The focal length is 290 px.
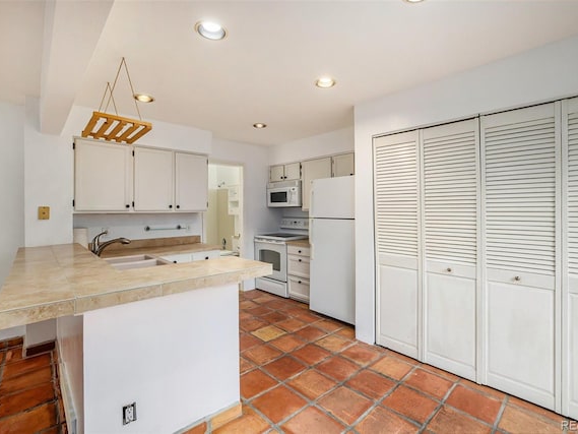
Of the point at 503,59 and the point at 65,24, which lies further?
the point at 503,59

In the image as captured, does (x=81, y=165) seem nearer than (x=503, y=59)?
No

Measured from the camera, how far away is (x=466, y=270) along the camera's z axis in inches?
86.2

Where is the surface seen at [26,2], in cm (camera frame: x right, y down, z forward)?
(-139, -114, 162)

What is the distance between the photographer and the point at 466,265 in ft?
7.19

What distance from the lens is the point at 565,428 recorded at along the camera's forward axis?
167 centimetres

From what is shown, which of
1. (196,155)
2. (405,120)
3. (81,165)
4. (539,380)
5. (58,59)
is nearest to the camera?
(58,59)

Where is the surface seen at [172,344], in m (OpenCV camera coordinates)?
(-0.62, 0.67, 1.59)

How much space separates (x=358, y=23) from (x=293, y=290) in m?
3.32

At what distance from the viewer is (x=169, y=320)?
1.58 metres

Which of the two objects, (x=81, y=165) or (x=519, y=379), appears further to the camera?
(x=81, y=165)

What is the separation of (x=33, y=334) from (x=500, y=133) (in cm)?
430

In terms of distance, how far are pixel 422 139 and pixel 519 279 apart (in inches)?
49.9

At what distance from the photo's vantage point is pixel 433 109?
233cm

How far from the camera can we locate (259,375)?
7.61 feet

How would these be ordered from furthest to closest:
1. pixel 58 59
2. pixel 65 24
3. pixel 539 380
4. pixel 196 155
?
1. pixel 196 155
2. pixel 539 380
3. pixel 58 59
4. pixel 65 24

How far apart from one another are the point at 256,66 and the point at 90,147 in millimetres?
2098

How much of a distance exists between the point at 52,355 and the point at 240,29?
3.22 meters

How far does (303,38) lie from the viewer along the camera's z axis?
1798 millimetres

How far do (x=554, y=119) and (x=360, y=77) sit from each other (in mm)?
1327

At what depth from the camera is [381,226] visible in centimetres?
272

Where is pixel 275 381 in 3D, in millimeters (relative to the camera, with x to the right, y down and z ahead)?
(-94, 1244, 2230)

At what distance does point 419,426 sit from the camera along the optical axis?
1.73 metres
